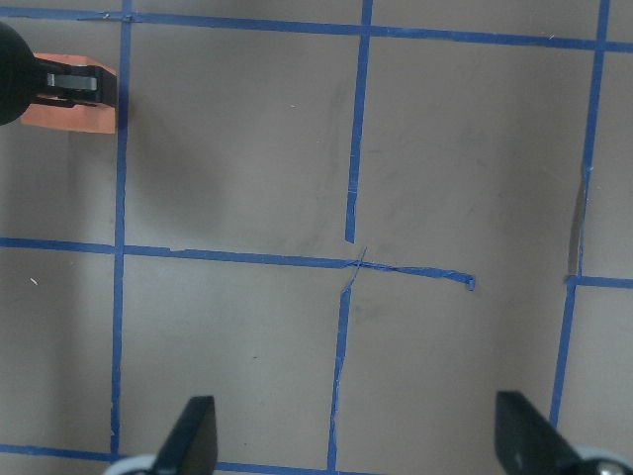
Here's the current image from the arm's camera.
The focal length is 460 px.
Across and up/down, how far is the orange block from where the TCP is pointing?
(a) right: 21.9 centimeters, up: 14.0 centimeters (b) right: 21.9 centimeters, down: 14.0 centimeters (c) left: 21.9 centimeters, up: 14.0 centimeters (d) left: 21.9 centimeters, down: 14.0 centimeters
(c) left: 21.9 centimeters, up: 14.0 centimeters
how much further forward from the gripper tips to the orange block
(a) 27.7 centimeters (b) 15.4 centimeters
(a) 27.7 centimeters
